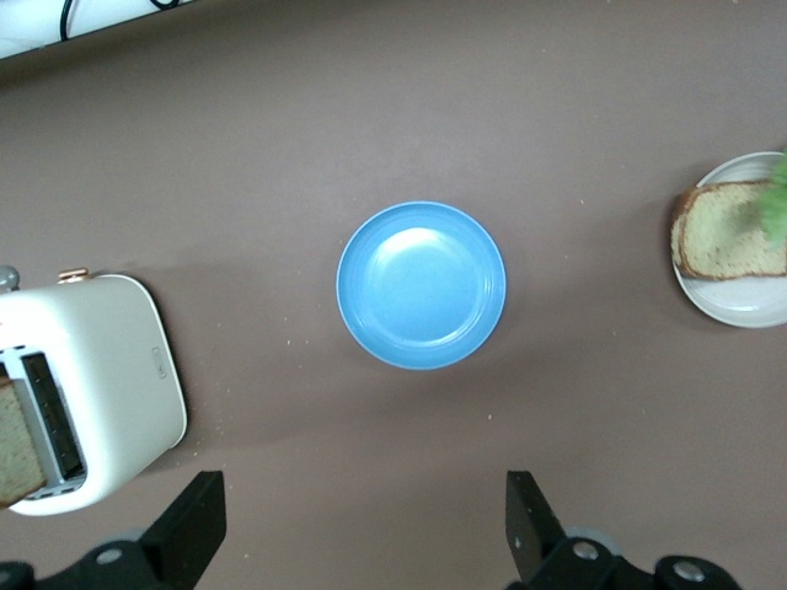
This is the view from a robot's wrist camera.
the toaster/the blue plate closer to camera: The toaster
the blue plate_width: 19.7 centimeters
